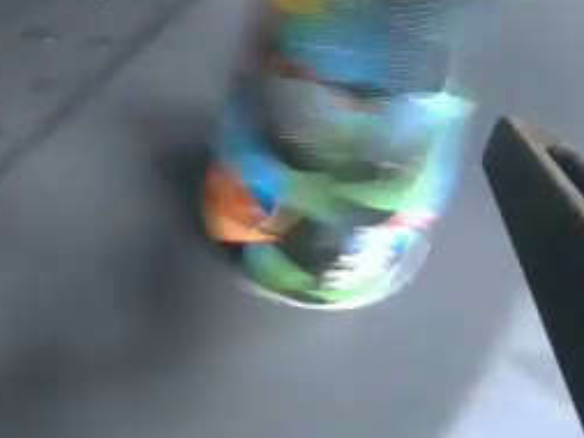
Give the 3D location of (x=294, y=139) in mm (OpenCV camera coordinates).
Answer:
(0, -19, 180)

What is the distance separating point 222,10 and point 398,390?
0.155 meters

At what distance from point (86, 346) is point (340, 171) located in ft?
0.288

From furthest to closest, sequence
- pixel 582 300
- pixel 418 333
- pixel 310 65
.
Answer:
pixel 418 333, pixel 310 65, pixel 582 300

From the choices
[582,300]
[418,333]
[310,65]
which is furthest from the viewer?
[418,333]

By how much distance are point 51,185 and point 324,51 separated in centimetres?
11.3

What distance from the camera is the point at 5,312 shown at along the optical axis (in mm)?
209

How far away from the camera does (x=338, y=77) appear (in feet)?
0.539

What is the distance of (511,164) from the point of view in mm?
126

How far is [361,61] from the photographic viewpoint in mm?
160

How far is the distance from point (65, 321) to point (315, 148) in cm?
8.9

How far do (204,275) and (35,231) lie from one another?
5.4 cm

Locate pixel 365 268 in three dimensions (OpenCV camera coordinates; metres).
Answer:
(0.019, 0.013, 0.212)

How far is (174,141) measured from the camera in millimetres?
253

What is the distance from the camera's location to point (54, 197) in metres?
0.232

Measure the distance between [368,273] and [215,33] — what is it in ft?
0.394

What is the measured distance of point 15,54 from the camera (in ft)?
0.683

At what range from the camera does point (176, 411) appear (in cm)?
20.5

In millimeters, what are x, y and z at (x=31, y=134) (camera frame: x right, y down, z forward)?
(-85, -28, 237)

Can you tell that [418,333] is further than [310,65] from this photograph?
Yes

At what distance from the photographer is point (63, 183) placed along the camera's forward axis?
0.771 ft

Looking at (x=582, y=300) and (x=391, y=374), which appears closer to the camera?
(x=582, y=300)
